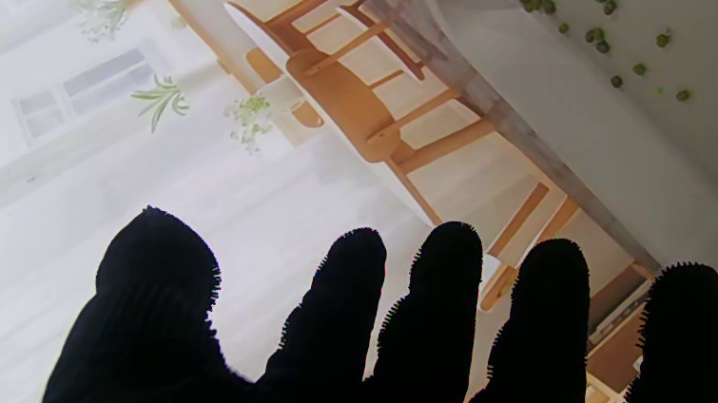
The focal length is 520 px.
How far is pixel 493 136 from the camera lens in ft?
1.724

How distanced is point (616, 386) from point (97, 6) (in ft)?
2.418

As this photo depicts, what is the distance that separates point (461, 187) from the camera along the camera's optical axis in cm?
50.1

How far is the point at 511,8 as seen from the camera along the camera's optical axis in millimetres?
285

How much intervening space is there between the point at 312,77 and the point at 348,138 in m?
0.093

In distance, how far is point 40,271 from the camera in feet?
1.628

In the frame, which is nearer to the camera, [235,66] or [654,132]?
[654,132]

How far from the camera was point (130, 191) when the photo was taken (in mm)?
528

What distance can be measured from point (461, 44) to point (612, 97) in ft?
0.288

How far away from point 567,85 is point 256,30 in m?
0.445

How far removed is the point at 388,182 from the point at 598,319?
225 millimetres

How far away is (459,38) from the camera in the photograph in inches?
11.60

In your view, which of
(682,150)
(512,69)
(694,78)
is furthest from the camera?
(512,69)

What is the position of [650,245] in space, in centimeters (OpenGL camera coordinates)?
(15.6, -2.4, -26.9)

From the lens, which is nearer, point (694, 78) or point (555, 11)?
point (694, 78)

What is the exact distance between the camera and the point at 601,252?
1.508ft

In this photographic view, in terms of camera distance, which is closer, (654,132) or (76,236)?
(654,132)

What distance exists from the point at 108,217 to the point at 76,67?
232mm

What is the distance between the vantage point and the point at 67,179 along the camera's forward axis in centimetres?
54.4

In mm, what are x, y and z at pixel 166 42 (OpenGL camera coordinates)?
(-230, 192, -642)

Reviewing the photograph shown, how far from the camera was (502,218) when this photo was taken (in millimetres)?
483

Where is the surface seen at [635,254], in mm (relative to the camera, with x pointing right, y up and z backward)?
(244, -46, -442)

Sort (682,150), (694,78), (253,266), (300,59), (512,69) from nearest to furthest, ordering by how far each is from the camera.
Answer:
(694,78), (682,150), (512,69), (253,266), (300,59)
